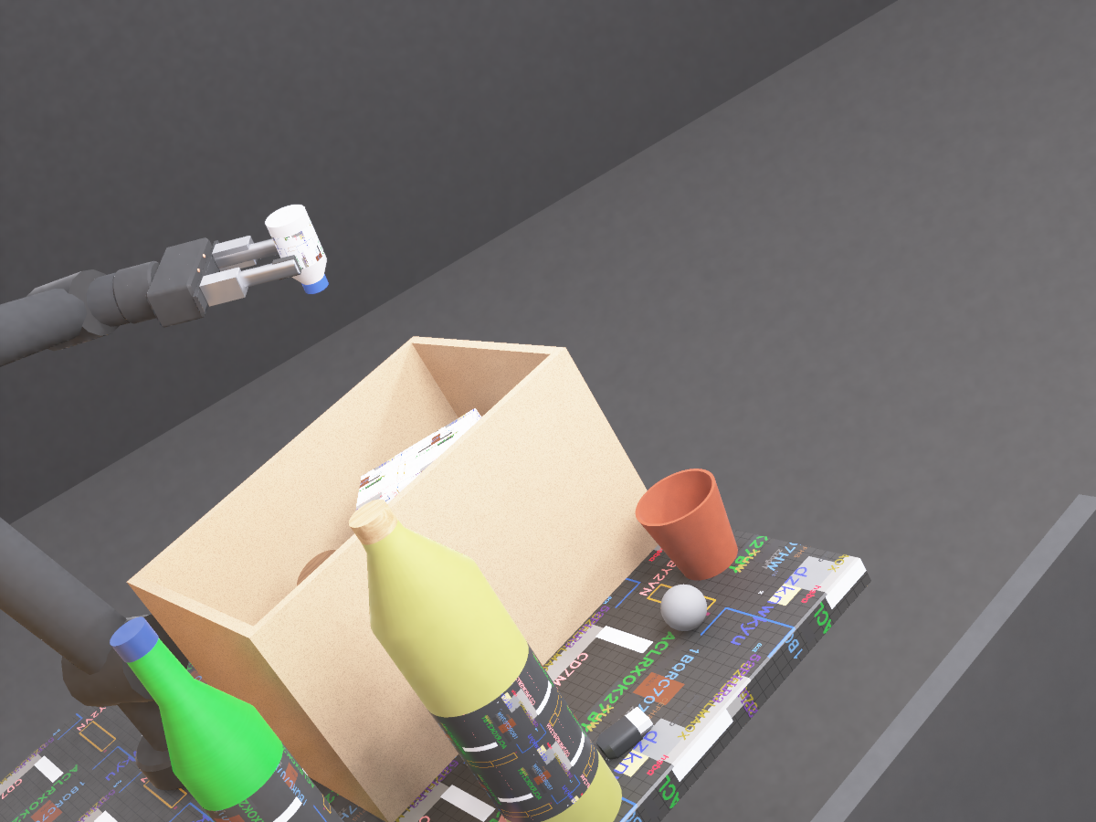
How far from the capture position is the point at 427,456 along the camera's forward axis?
1.37m

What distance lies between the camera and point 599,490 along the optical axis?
1372mm

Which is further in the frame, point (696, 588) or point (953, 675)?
point (696, 588)

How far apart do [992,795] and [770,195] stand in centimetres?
279.3

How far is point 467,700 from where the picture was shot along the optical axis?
1058 millimetres

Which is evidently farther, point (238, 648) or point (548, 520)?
point (548, 520)

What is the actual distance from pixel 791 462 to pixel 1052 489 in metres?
0.52

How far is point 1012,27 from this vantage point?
376.7 cm

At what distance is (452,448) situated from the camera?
127.7 centimetres

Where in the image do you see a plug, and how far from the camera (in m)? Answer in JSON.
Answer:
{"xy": [624, 733], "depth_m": 1.189}

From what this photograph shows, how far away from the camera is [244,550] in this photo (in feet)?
4.72

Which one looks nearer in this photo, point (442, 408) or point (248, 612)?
point (248, 612)

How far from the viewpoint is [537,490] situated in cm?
133.0

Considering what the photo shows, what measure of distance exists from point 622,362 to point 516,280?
0.80m

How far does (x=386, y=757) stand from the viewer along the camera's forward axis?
1258 millimetres

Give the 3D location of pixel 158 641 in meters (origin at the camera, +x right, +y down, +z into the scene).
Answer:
(-0.286, 0.169, 1.098)

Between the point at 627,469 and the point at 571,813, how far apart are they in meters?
0.37

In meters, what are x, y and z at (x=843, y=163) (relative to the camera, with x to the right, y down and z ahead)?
(0.708, -0.594, 3.583)
